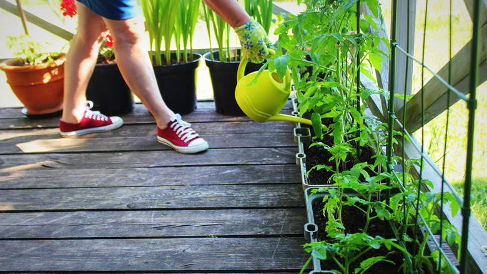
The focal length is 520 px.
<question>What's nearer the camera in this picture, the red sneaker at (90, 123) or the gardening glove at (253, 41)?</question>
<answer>the gardening glove</answer>
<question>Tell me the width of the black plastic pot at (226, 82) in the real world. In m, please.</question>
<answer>0.312 m</answer>
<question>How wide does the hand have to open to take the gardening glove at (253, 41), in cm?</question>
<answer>9.8 cm</answer>
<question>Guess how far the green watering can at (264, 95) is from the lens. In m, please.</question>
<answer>1.808 m</answer>
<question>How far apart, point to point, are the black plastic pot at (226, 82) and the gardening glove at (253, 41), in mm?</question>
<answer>637 mm</answer>
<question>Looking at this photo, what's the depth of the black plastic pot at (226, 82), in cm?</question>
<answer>244.8 cm</answer>
